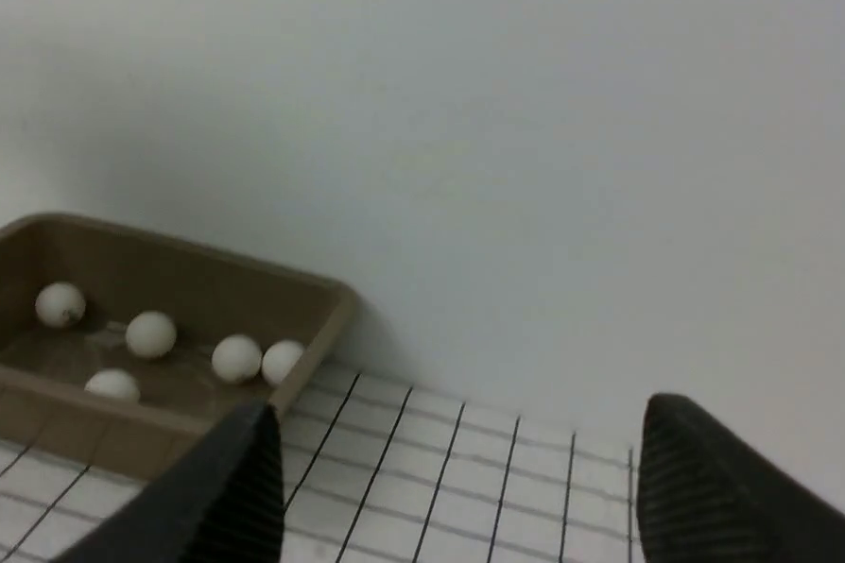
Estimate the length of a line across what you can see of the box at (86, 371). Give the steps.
Physical size ~ 15.4 cm
Edges: (64, 456), (125, 226)
Size in the image = sqrt((125 - 64)**2 + (456 - 226)**2) = 238 px
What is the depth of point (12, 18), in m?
0.540
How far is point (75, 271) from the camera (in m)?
0.595
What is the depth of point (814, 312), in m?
0.477
